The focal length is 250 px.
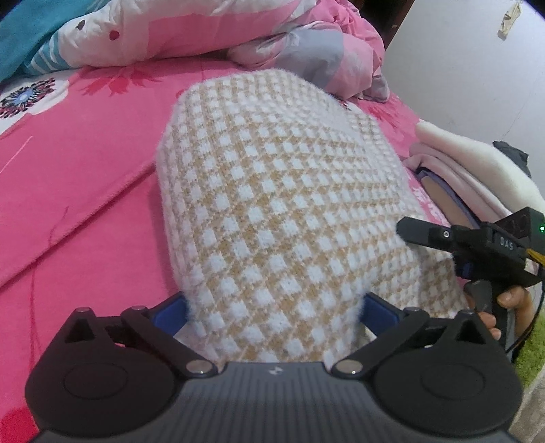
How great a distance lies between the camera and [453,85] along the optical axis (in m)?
1.208

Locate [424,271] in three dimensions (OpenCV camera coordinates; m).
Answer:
(0.121, 0.030, 0.181)

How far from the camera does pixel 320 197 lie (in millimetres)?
146

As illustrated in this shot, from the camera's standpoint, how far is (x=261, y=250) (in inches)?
4.87

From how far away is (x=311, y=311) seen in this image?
11.5 centimetres

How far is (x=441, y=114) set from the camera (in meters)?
1.364

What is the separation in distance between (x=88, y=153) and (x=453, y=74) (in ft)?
6.512

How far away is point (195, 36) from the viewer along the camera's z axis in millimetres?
347

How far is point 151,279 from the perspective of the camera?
0.164m

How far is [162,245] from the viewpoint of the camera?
183 millimetres

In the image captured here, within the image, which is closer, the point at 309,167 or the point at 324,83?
the point at 309,167

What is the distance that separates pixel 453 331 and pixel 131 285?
18.2 centimetres

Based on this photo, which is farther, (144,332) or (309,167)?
(309,167)

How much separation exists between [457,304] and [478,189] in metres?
0.229

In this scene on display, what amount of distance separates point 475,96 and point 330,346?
184.1cm

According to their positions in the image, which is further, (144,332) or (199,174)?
(199,174)

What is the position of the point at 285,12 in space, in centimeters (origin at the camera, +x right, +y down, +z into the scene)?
(2.2, -44.2, 37.1)
